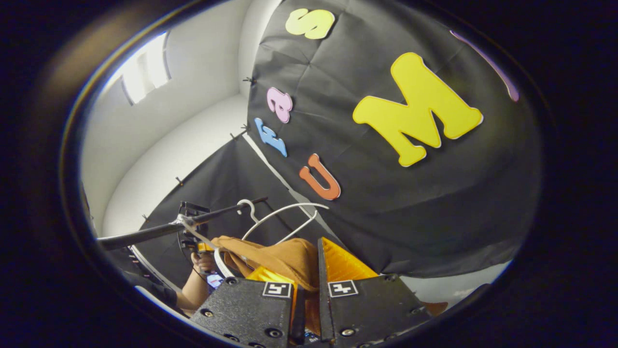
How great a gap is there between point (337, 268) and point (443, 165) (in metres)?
0.463

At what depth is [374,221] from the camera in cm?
72.6

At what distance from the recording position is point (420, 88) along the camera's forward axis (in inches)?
10.27

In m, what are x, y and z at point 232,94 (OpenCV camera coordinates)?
(-1.122, -1.359, 1.738)

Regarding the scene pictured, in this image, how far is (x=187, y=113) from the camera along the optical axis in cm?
141.8

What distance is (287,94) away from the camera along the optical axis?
64.0 cm

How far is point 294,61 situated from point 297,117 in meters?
0.320

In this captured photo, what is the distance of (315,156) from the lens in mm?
782

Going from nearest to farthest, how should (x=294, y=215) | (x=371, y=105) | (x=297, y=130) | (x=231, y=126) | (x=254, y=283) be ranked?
(x=254, y=283) < (x=371, y=105) < (x=297, y=130) < (x=294, y=215) < (x=231, y=126)

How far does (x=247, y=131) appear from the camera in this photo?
1.192 metres

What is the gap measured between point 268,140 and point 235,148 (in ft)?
1.182

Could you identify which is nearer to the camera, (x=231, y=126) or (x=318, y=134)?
(x=318, y=134)

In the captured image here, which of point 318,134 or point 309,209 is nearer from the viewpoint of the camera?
point 318,134

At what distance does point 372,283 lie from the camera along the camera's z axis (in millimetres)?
65

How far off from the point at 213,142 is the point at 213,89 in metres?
0.904

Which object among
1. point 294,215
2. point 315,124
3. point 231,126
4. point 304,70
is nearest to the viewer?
point 304,70

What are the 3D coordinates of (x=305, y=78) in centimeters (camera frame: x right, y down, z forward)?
(-1.8, -45.7, 51.1)

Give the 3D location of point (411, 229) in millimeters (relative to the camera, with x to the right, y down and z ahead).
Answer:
(465, 273, 573)

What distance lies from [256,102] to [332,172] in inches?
27.67

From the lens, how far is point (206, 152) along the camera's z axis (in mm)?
1396

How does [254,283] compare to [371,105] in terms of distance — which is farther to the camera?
[371,105]

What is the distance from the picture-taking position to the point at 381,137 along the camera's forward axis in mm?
462

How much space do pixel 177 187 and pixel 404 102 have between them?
5.157ft
